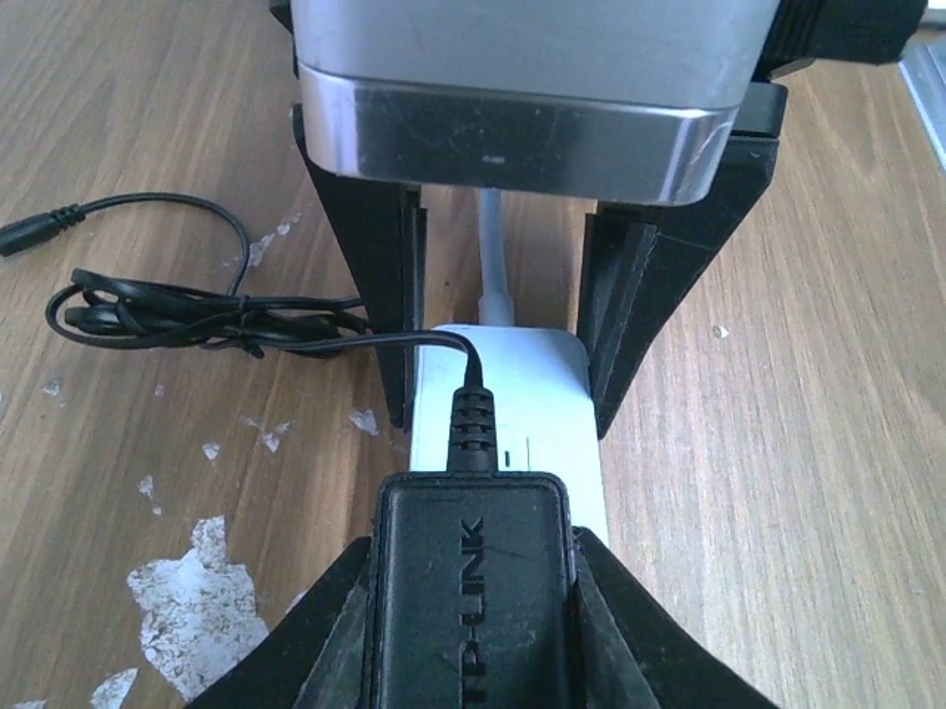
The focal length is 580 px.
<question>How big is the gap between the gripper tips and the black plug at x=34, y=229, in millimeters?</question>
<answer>177</answer>
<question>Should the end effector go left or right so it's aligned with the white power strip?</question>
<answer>right</answer>
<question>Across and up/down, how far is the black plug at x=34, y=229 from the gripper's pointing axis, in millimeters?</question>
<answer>137 to the left and 32 up</answer>
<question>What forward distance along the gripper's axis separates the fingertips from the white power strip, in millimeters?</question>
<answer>60</answer>
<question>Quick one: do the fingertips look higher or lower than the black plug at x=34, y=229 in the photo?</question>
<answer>lower</answer>
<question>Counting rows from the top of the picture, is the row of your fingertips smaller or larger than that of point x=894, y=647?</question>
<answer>smaller</answer>
